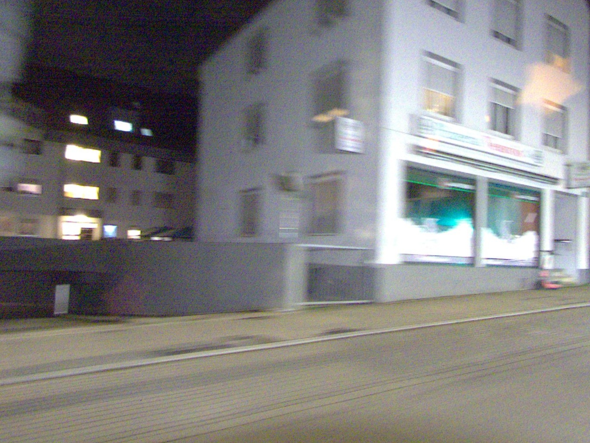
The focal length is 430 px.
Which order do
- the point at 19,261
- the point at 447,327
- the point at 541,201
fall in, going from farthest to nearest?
the point at 19,261 → the point at 541,201 → the point at 447,327

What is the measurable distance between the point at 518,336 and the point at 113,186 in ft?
103

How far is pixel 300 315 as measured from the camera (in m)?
8.43

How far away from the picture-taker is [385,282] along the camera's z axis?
10.9 m

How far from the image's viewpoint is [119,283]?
21.0m

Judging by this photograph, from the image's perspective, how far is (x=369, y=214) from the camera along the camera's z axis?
11.2m

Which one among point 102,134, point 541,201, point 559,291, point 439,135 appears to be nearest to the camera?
point 439,135

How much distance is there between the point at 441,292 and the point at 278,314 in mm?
5749

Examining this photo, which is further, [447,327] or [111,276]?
[111,276]

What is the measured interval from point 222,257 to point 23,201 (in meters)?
24.3

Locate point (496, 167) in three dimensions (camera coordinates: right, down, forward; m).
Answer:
(5.96, -1.54, 13.57)

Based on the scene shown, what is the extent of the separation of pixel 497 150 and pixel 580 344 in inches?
304

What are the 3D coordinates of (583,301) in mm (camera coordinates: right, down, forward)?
(7520, 2033, 12101)

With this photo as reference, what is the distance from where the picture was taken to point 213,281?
12138 mm

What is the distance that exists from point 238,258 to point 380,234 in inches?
142

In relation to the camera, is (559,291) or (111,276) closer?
(559,291)

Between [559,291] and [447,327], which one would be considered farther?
[559,291]

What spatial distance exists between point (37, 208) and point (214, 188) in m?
18.4

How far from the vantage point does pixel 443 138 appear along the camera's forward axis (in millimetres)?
12146

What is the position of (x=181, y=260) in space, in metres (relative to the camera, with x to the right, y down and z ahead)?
(-3.83, 1.26, 14.23)

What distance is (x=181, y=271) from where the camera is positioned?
46.7 ft

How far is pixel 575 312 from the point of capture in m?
10.5

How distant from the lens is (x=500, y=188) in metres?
14.2
